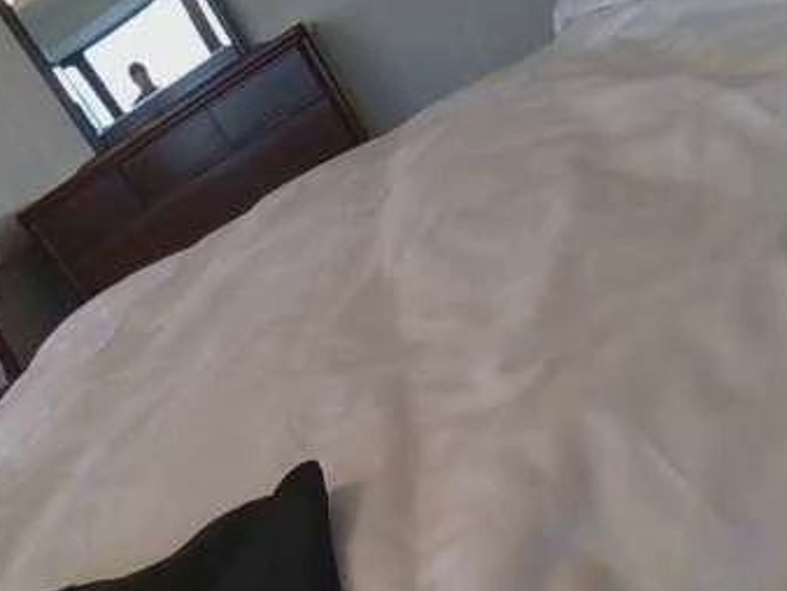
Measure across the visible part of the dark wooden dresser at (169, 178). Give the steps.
True span ~ 113.5 cm
Edge pixels: (49, 253), (333, 79)
Span in pixels = sqrt((333 - 49)**2 + (253 - 79)**2) = 333 px
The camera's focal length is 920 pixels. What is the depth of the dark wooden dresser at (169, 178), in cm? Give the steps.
Depth = focal length * true span / span in pixels = 920 * 113.5 / 333 = 313.6 cm
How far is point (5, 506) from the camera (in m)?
0.691
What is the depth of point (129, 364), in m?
0.917
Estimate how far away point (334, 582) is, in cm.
35.6
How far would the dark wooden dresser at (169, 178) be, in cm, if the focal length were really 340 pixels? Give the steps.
Depth = focal length * true span / span in pixels = 340 * 113.5 / 333 = 115.9 cm
